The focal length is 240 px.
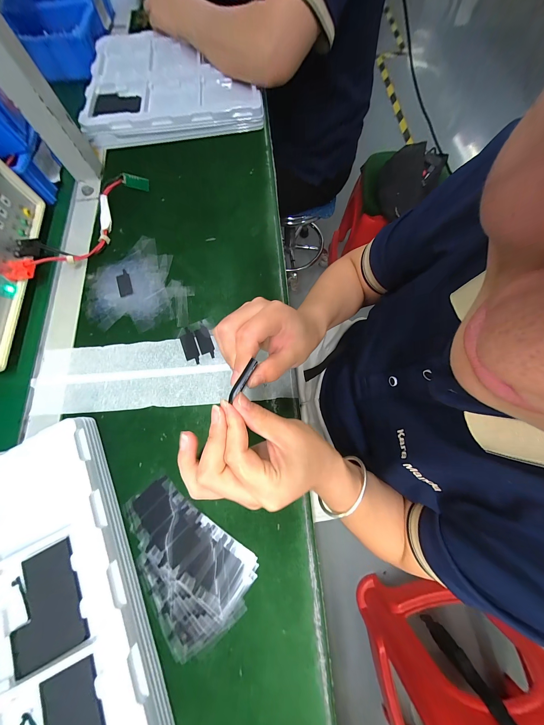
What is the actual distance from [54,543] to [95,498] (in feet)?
0.185

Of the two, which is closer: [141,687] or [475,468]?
[475,468]

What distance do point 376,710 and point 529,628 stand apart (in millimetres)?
1100

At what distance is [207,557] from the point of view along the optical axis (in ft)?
0.817

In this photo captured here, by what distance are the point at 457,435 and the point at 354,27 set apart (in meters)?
0.722

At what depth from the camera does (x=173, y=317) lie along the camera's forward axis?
13.17 inches

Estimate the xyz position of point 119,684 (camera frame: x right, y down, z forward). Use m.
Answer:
(-0.131, 0.276, 0.204)

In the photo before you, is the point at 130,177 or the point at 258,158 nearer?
the point at 130,177

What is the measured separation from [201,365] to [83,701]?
0.316m

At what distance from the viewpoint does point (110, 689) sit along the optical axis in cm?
20.4

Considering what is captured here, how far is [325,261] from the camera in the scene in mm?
1141

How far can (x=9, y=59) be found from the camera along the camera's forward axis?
0.906ft

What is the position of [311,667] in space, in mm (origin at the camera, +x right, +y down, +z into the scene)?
(36, 281, 219)

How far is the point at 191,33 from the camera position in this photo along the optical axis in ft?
1.425

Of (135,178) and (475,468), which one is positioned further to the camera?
(135,178)

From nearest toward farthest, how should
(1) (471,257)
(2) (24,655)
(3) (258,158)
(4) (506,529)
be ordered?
(4) (506,529) → (1) (471,257) → (2) (24,655) → (3) (258,158)

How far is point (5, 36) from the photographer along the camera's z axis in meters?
0.271

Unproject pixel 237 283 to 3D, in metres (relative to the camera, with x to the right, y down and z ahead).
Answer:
(-0.049, -0.113, 0.342)

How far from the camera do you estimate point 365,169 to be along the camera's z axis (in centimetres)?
75.6

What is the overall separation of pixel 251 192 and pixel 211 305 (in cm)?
19.9

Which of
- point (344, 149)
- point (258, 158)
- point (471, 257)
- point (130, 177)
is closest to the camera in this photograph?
point (471, 257)

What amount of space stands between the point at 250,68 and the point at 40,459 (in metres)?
0.680

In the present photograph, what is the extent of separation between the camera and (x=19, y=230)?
1.132 ft
